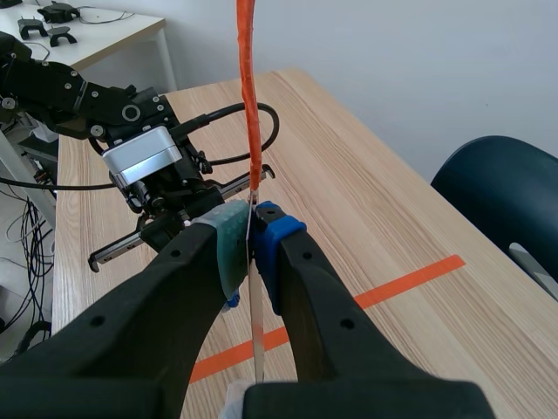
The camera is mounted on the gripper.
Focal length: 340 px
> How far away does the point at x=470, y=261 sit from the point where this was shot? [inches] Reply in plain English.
From where the picture was taken, the point at x=470, y=261 is about 18.6 in away.
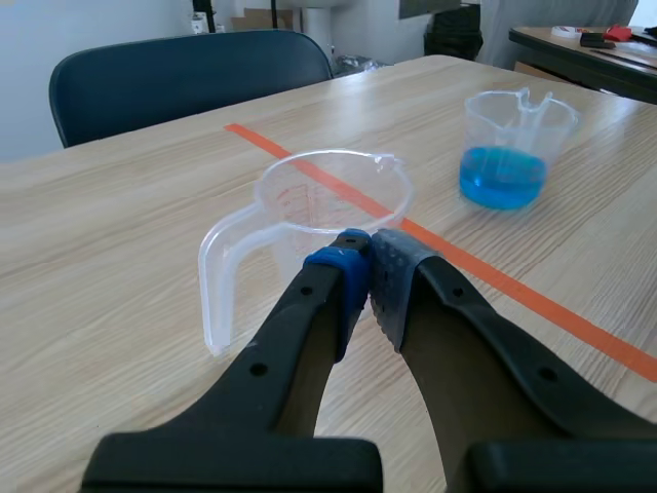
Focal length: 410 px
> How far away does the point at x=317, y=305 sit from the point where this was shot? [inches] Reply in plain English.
From where the picture was taken, the point at x=317, y=305 is about 3.3 in away.
